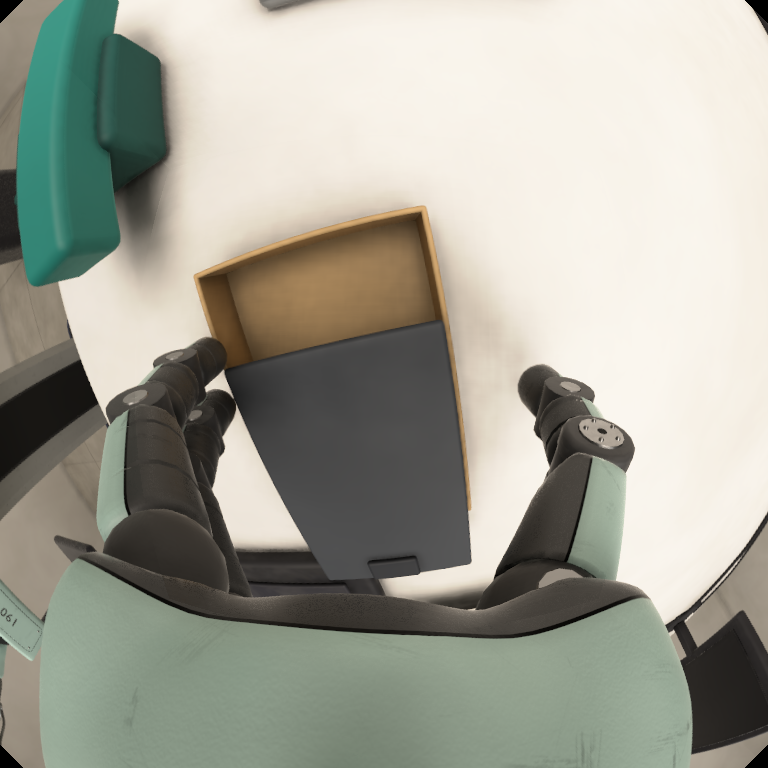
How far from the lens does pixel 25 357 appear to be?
0.981 m

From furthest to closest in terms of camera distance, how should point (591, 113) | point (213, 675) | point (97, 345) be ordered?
point (97, 345) > point (591, 113) > point (213, 675)

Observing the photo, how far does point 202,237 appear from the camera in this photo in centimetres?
15.9

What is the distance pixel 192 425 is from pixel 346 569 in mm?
161

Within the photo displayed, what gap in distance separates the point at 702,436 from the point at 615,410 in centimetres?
16.2

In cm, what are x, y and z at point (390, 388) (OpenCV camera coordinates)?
(0.3, 0.2, 15.2)

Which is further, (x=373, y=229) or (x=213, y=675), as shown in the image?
(x=373, y=229)

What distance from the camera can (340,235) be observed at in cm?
15.5

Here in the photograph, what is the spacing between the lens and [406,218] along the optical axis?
0.141 metres

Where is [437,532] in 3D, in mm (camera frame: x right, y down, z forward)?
(35, 98, 191)

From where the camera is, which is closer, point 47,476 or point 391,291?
point 391,291

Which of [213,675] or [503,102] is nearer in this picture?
[213,675]

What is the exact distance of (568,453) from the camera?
0.085 meters

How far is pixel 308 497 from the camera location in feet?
0.594

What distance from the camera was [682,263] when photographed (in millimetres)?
152

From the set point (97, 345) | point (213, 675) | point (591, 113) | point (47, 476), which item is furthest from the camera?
point (47, 476)

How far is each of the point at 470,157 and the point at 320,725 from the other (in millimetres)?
205

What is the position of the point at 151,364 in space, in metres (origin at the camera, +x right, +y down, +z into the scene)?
(-0.174, -0.015, 0.193)

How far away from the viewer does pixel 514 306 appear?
0.174m

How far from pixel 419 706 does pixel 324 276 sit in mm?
178

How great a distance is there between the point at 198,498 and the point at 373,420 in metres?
0.107

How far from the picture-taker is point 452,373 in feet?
0.507

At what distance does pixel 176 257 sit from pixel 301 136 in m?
0.108
